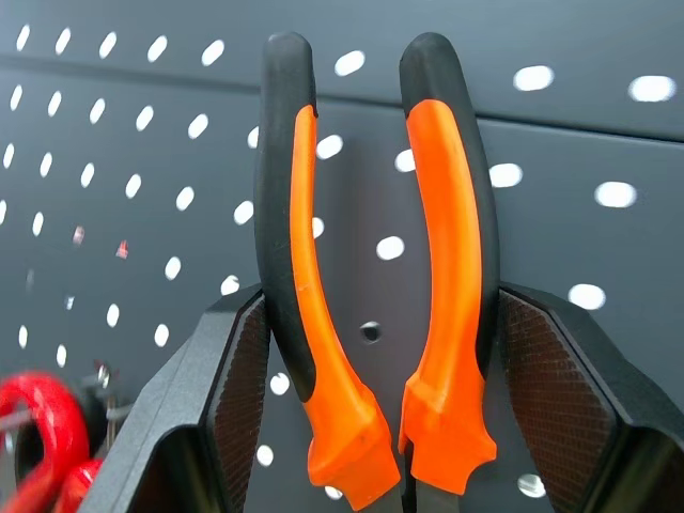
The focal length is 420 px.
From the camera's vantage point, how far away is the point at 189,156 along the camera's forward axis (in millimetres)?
137

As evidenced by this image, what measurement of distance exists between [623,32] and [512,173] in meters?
0.041

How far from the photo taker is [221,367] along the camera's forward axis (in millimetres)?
68

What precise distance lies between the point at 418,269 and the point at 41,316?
0.467 ft

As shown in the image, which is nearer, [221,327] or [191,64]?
[221,327]

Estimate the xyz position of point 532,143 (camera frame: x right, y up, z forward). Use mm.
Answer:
(48, 28, 102)

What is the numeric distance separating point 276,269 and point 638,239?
0.265 ft

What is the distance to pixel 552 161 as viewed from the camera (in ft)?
0.330

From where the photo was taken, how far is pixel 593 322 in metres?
0.074

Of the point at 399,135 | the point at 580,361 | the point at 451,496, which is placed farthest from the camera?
the point at 399,135

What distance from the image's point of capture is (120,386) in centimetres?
14.0

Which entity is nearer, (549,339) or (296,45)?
(549,339)

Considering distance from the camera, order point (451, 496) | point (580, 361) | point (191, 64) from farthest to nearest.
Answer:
point (191, 64)
point (451, 496)
point (580, 361)

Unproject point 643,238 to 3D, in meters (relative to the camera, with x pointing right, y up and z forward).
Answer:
(0.069, 0.004, 0.093)

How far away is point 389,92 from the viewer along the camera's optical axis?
118 mm

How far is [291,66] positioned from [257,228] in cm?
3.8

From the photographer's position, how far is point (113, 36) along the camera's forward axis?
0.155 m

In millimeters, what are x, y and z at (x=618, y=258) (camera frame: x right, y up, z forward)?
(64, 0, 94)

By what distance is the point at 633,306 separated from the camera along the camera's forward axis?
0.303 ft

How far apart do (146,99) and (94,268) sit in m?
0.062

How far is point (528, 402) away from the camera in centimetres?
8.1

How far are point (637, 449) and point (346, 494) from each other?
0.056 m
